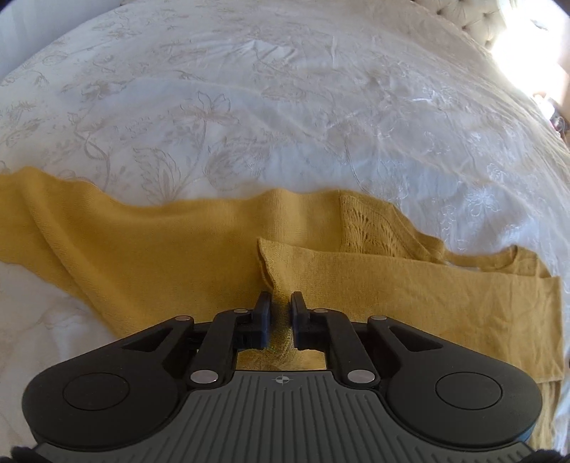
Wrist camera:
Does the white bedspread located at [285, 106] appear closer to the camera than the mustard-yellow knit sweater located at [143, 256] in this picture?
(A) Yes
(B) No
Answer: B
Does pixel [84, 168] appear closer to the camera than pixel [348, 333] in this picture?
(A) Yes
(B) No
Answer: B
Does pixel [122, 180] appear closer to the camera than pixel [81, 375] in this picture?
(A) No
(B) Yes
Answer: A
